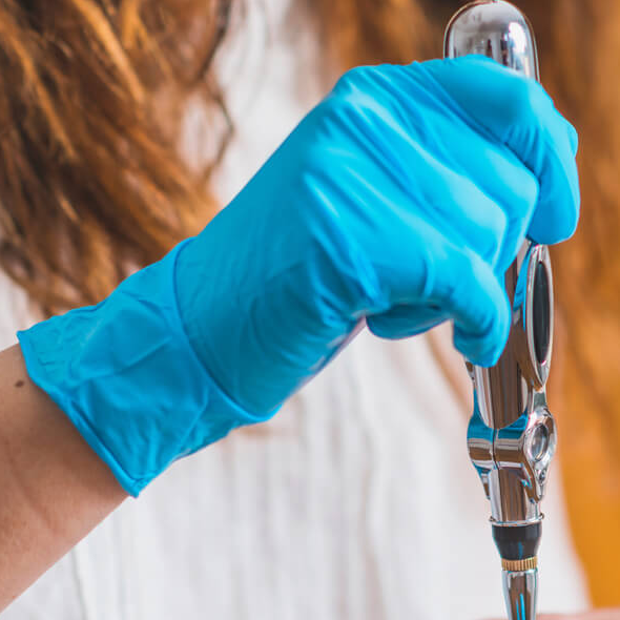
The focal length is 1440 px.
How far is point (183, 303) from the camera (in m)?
0.42
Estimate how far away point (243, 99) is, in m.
0.65
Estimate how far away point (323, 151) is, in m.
0.41
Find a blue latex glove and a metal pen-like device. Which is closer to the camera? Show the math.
Blue latex glove: pixel (322, 259), depth ≈ 40.7 cm
Metal pen-like device: pixel (522, 363), depth ≈ 45.0 cm
Comparison: 40.7 < 45.0
Closer: blue latex glove
